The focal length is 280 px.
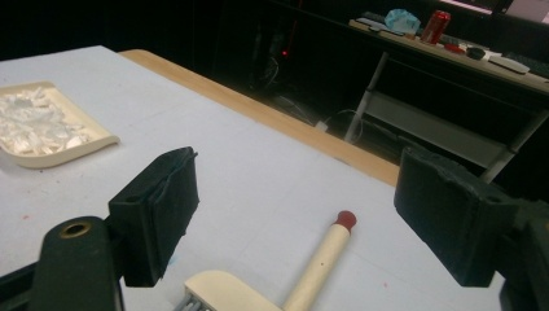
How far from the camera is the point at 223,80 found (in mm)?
1588

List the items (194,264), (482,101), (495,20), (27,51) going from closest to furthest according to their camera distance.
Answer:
(194,264) → (27,51) → (495,20) → (482,101)

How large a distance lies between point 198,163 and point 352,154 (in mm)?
266

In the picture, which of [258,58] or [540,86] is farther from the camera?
[258,58]

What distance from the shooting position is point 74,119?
376mm

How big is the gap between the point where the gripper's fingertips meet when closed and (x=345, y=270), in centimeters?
21.0

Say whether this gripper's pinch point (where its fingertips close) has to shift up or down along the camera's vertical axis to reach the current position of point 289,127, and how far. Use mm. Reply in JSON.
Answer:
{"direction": "up", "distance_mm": 57}

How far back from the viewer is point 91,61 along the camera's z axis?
1.716 feet

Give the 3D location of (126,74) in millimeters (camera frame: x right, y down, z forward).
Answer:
(-271, -148, 513)

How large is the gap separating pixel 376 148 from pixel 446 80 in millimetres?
562

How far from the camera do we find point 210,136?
414mm

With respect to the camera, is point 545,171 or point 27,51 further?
point 545,171

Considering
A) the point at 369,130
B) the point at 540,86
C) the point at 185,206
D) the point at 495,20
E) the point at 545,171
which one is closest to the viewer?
the point at 185,206

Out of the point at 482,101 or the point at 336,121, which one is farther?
the point at 336,121

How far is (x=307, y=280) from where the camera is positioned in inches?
9.57

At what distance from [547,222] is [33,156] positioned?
388 mm

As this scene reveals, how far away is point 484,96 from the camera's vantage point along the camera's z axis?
1339mm

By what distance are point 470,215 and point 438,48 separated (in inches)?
47.46

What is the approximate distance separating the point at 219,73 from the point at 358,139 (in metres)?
0.892

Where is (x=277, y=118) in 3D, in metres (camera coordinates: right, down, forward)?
(0.007, -0.070, 0.535)

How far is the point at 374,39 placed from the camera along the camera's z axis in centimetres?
101.8

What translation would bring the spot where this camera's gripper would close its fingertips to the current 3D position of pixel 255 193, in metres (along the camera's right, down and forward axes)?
(-0.031, 0.040, 0.229)

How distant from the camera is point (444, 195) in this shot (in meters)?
0.076

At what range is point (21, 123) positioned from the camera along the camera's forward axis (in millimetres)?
318

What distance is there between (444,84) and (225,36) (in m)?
1.138

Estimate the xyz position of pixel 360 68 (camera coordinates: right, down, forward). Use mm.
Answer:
(500, -503, 1621)

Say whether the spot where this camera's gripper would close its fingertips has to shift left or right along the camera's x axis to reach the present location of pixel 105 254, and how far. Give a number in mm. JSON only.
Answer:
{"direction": "left", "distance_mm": 42}
